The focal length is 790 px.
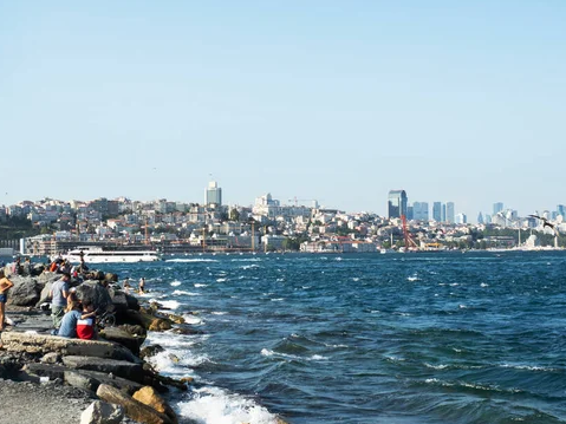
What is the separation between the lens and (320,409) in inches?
566

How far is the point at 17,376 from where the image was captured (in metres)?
12.3

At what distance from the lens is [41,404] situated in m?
10.7

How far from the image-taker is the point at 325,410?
14291mm

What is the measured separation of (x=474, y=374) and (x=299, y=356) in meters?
4.91

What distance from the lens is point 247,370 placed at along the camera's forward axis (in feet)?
61.7

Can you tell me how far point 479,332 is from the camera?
84.1 ft

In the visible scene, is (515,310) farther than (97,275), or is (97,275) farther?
(97,275)

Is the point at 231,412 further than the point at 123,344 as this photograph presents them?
No

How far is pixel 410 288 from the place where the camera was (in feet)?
173

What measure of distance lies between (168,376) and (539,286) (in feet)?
135

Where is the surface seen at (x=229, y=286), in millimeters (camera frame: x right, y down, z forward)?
(-3785, 5306, 56557)

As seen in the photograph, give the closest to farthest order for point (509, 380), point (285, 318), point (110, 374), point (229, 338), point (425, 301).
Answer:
point (110, 374), point (509, 380), point (229, 338), point (285, 318), point (425, 301)

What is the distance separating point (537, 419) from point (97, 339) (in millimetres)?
8136

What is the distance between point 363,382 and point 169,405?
18.6 feet

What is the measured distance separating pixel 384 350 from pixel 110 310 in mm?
7598

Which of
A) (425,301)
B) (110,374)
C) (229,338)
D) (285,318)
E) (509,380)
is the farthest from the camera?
(425,301)

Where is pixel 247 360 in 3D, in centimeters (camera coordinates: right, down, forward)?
(-90, 378, 2014)

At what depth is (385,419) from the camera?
13577 millimetres

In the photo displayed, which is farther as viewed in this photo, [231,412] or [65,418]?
[231,412]

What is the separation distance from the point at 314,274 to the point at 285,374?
61.6m

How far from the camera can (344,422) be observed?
524 inches

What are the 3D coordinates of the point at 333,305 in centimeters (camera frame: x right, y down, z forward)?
(245, 450, 3818)
